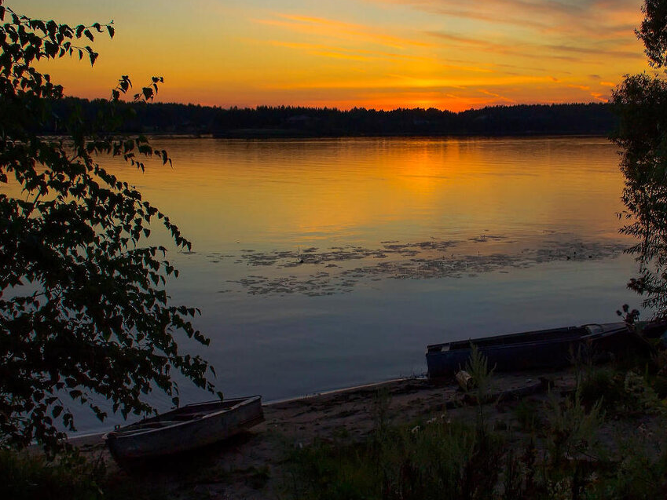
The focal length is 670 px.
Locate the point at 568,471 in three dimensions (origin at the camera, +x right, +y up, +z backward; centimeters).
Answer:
(234, -220, -672)

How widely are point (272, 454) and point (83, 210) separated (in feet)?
18.9

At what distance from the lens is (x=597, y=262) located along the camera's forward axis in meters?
26.5

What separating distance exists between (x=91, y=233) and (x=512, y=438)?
6823mm

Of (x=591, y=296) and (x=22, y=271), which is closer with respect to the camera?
(x=22, y=271)

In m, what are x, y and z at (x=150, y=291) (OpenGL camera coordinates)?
(-1.60, -0.36, -5.93)

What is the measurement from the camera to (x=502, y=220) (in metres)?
36.6

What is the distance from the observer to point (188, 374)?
6.70m

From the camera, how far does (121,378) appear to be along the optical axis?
5.87m

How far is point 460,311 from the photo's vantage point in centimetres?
1984

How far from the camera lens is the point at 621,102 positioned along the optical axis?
25.9 meters

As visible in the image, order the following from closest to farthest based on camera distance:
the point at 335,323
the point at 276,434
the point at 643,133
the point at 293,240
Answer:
the point at 276,434, the point at 335,323, the point at 643,133, the point at 293,240

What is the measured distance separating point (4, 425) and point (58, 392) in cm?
839

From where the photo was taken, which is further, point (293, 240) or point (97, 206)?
point (293, 240)

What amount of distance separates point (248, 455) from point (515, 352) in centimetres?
666

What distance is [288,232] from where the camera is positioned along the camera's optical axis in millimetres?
32322

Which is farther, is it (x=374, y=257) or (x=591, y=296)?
(x=374, y=257)

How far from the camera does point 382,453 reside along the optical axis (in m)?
7.88

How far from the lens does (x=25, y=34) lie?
206 inches

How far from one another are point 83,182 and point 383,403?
4.84 metres

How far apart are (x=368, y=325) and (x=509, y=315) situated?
4.20m

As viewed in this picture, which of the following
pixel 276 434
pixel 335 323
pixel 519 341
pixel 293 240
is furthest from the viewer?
pixel 293 240

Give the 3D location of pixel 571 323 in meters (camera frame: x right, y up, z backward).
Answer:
(6.65, -2.06, -18.74)
